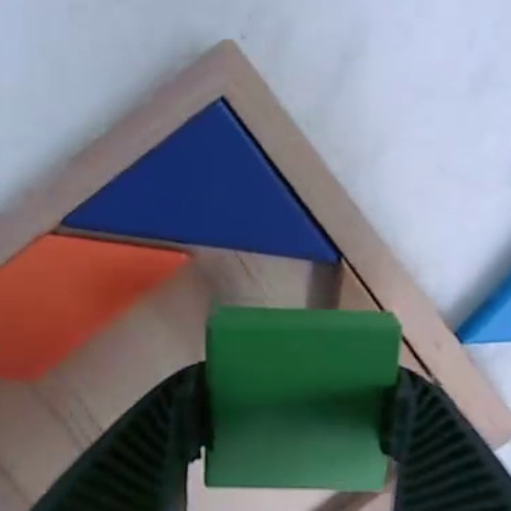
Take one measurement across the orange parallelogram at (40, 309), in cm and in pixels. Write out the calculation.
Actual size: about 2.6 cm
Opposite edges: (5, 263), (72, 352)
Apparent size = sqrt((72 - 5)^2 + (352 - 263)^2) = 111 px
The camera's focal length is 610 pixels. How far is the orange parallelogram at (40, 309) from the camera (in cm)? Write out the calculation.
Distance from the camera = focal length * actual size / apparent size = 610 * 2.6 / 111 = 14.3 cm
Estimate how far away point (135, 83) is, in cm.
15.8
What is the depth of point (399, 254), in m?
0.167
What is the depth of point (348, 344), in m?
0.115
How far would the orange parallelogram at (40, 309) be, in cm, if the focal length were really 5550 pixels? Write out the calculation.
Distance from the camera = focal length * actual size / apparent size = 5550 * 2.6 / 111 = 130.0 cm
